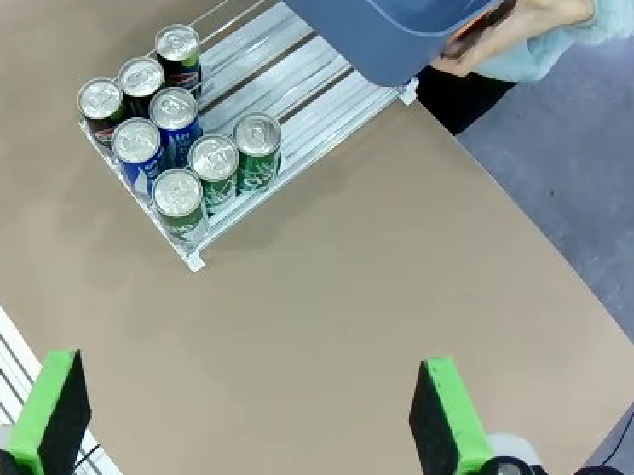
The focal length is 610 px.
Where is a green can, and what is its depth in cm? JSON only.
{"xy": [178, 191], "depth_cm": 61.7}
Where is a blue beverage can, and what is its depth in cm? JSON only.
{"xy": [174, 108], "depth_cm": 64.5}
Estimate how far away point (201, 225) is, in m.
0.701
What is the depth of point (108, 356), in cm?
70.4
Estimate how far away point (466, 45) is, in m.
0.541
